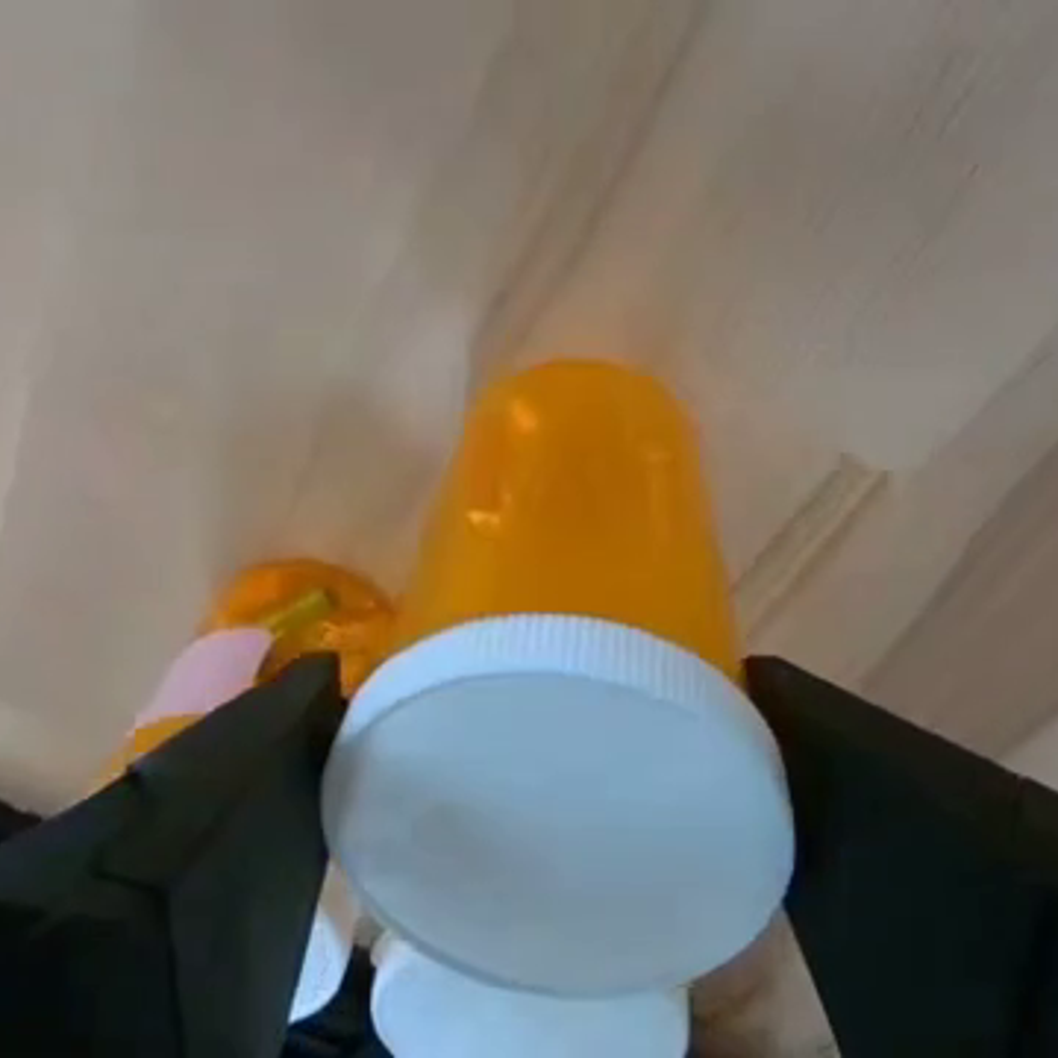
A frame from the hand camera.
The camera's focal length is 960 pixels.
What's the z-distance of the white cap at (559,806) from the camera? -> 3 inches
